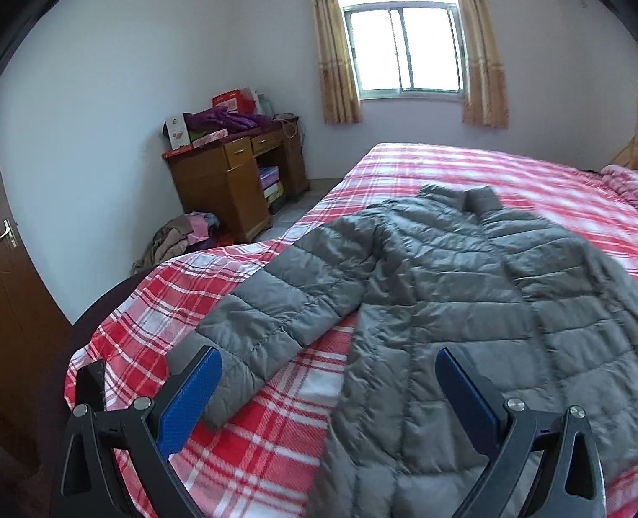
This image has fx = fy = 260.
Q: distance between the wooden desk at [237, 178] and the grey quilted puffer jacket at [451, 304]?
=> 60.4 inches
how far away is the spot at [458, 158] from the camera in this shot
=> 37.8 inches
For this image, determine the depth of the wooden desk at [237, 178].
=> 60.2 inches
